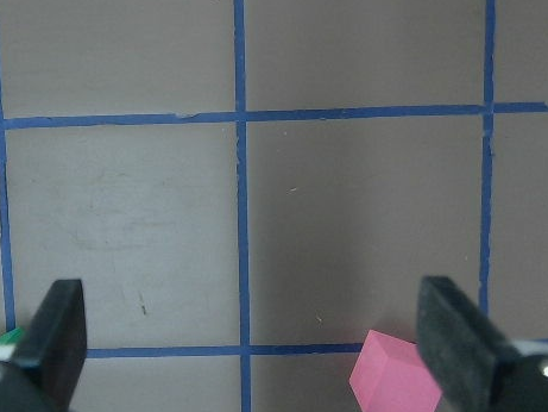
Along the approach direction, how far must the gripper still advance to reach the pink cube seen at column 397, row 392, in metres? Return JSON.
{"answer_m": 0.303}
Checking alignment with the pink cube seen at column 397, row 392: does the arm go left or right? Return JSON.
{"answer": "right"}
